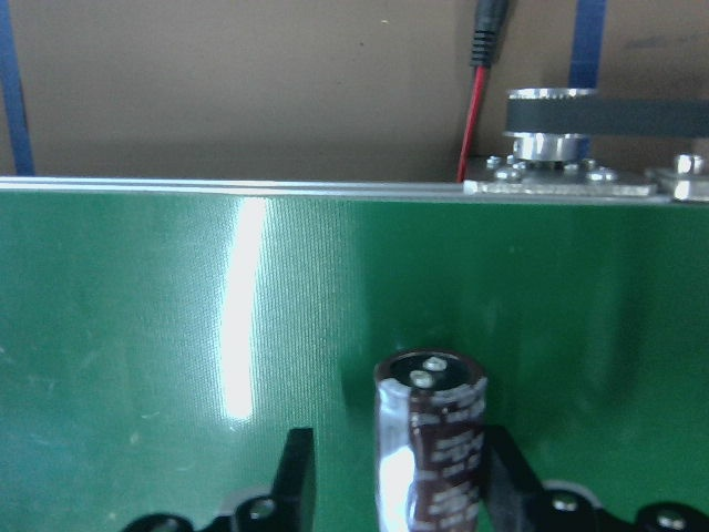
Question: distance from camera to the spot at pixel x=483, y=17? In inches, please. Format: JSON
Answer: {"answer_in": 7.1}

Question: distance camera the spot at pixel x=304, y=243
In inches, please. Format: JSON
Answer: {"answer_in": 5.9}

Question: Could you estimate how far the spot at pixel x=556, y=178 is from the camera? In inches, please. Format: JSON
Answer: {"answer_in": 5.6}

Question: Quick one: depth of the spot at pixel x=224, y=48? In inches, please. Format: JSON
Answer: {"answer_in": 8.2}

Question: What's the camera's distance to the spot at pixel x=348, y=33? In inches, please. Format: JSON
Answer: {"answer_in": 7.8}

